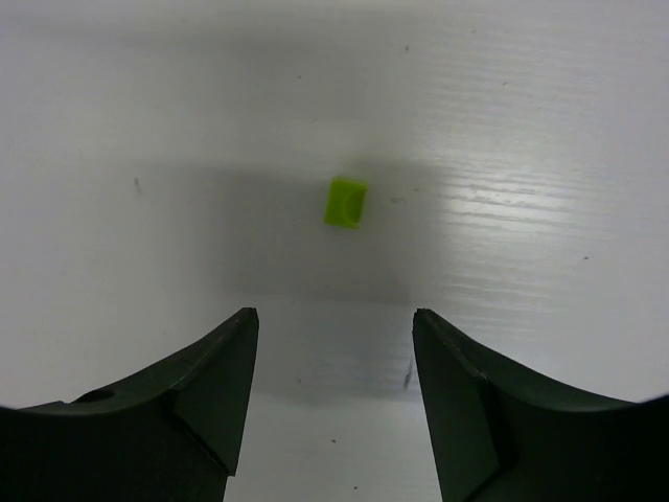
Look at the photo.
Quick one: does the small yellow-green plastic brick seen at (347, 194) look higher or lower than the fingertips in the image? Higher.
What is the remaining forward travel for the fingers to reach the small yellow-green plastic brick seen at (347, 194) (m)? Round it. 0.03 m.
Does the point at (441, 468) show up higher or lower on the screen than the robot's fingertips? Lower.
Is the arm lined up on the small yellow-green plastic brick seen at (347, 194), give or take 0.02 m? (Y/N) N.
